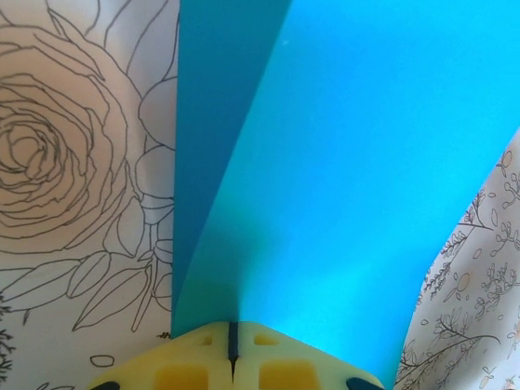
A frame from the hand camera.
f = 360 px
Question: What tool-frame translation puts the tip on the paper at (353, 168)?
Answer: Seen from the gripper's frame, the fingertips reach the paper at (353, 168) by moving 33mm to the right, 38mm up and 25mm forward.

